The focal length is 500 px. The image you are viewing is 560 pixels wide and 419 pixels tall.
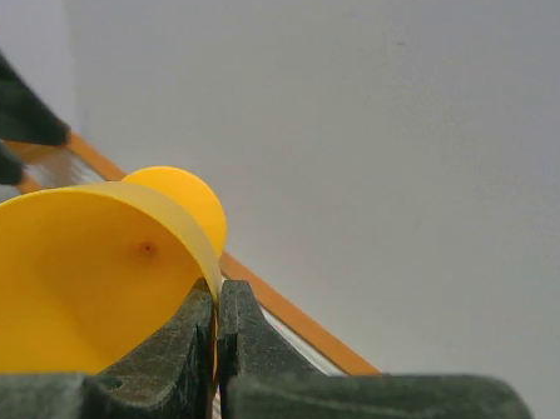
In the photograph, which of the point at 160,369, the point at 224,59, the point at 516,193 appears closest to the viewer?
the point at 160,369

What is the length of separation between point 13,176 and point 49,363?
131 millimetres

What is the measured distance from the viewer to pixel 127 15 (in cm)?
71.4

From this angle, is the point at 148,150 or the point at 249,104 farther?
the point at 148,150

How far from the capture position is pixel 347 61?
520 mm

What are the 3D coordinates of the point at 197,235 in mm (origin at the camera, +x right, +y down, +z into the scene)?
(-27, 9, 158)

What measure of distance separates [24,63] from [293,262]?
55.0cm

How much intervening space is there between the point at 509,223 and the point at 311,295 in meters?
0.31

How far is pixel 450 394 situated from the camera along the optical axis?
34 millimetres

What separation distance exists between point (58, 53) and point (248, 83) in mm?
418

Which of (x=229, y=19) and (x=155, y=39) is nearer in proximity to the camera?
(x=229, y=19)

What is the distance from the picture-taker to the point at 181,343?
9.2 centimetres

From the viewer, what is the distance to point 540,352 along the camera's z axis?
20.41 inches

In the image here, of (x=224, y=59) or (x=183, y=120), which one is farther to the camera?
(x=183, y=120)

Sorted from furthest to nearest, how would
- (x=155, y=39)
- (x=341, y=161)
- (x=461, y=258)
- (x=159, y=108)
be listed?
(x=159, y=108), (x=155, y=39), (x=341, y=161), (x=461, y=258)

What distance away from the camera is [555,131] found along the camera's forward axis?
0.42m

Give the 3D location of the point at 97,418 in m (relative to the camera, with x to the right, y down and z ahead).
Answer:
(-0.012, 0.014, 0.032)

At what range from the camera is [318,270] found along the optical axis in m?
0.68

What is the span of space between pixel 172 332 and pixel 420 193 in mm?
467

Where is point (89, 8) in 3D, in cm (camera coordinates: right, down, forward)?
(-30.0, -31.8, 76.4)

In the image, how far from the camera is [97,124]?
0.90m

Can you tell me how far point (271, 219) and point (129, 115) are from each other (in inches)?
12.58

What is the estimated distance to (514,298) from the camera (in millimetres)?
513
